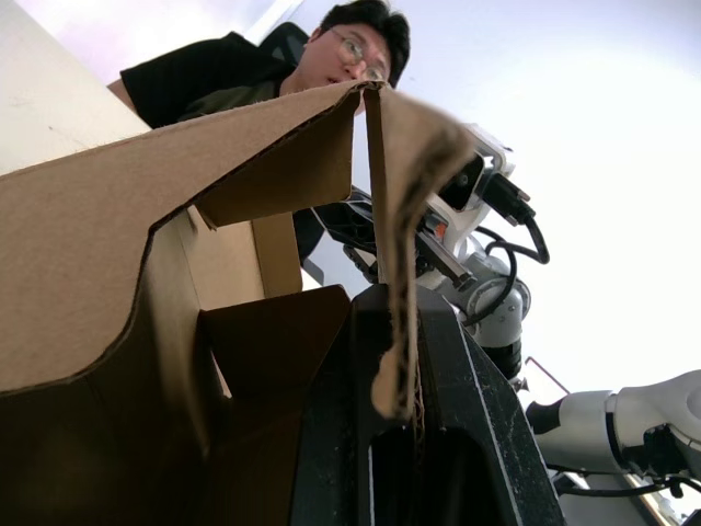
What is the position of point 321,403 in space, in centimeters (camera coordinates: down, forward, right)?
(2.1, 6.4, -0.4)

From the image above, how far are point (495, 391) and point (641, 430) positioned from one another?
1.061 feet

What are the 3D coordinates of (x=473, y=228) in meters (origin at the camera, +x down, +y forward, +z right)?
(-0.021, 0.269, 0.076)

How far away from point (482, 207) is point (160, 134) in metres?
0.209

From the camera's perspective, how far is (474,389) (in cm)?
6.3

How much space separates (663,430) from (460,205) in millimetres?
221

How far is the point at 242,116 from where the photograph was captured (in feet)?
0.203

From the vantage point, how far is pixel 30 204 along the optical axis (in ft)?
0.192

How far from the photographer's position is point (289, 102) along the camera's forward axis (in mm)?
63

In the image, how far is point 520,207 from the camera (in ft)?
0.756

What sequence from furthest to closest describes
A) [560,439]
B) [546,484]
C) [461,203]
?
[560,439], [461,203], [546,484]

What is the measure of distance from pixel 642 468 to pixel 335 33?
0.869 m

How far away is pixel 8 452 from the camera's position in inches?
4.40

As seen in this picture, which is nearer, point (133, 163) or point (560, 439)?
point (133, 163)

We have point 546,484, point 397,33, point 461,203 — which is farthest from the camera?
point 397,33

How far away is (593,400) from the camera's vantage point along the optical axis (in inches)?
13.56

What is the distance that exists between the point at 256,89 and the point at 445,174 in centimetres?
96.7

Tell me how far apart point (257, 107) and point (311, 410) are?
1.77 inches

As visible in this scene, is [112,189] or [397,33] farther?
[397,33]

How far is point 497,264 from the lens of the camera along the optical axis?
0.341 meters

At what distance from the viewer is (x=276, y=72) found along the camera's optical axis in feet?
3.151

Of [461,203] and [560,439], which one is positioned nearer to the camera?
[461,203]

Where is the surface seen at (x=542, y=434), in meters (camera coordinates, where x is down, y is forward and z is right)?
(0.144, 0.358, 0.160)
